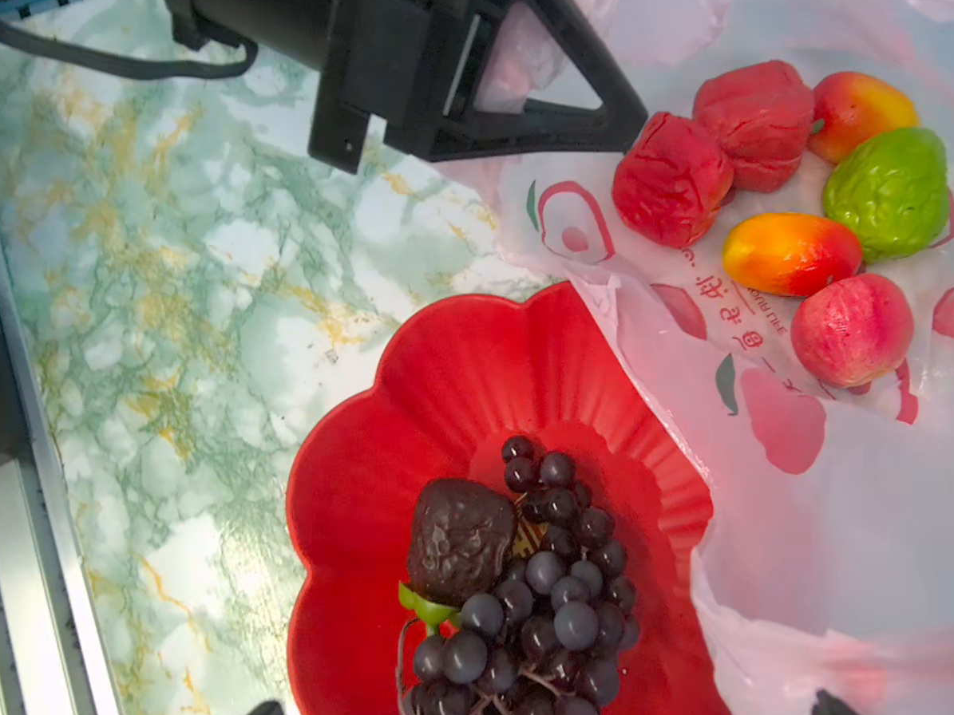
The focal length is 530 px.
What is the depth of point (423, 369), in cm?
29.0
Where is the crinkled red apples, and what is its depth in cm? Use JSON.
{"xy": [670, 178], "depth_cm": 31.0}
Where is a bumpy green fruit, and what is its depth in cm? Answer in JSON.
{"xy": [885, 194], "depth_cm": 31.6}
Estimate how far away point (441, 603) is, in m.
0.247
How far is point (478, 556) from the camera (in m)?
0.246
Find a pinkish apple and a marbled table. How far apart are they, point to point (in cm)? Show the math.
Pinkish apple: pixel (853, 327), depth ≈ 28.6 cm
Marbled table: pixel (169, 290), depth ≈ 33.8 cm
Gap in the image plane ≈ 40.5 cm
Depth gap = 33.8 − 28.6 = 5.2 cm
Distance = √(gap in the image plane² + depth gap²) = √(40.5² + 5.2²) = 40.8 cm
